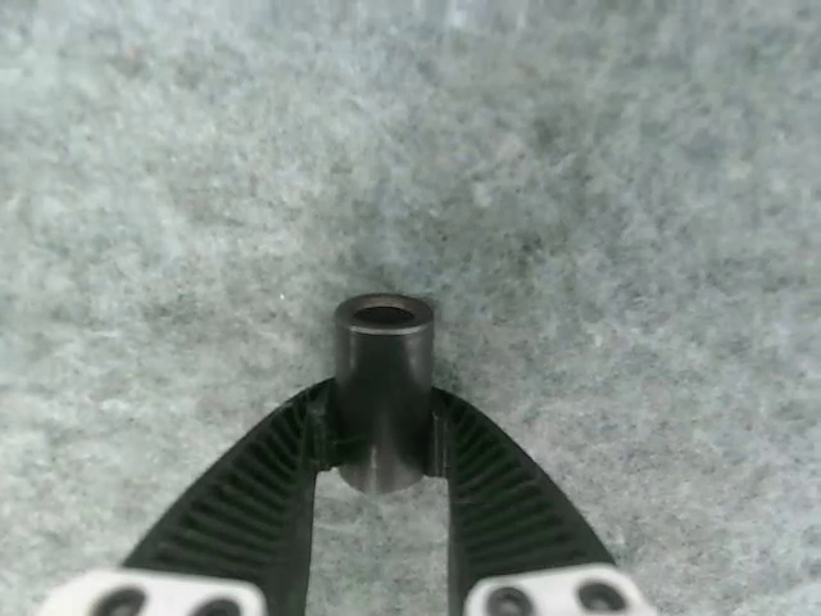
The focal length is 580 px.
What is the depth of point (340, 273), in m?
0.114
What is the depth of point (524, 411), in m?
0.125
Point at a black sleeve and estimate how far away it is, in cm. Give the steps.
Position in the image: (382, 371)
Endpoints: (382, 292), (391, 490)
Span in the image = √((391 - 382)² + (490 - 292)²) = 198 px
Actual span ≈ 3.8 cm
Distance from the camera = focal length × actual span / span in the image = 580 × 3.8 / 198 = 11.1 cm
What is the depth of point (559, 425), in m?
0.127
